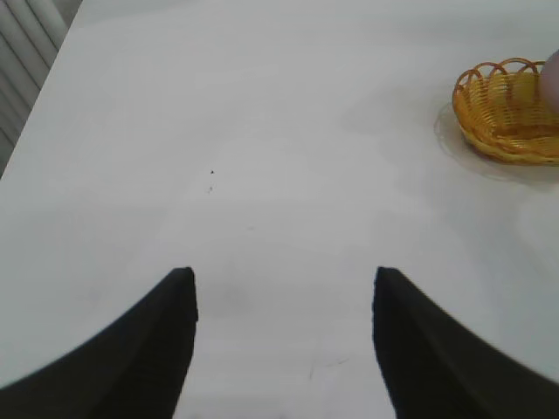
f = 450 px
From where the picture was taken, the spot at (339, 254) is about 366 mm away.
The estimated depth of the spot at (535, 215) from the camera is 384 mm.
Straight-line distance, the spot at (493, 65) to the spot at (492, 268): 212 mm.
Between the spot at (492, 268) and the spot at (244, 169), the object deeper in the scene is the spot at (244, 169).
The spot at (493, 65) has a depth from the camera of 450 mm.
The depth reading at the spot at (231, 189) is 402 mm.
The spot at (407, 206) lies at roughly 391 mm from the camera.
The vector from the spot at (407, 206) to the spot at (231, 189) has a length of 155 mm.
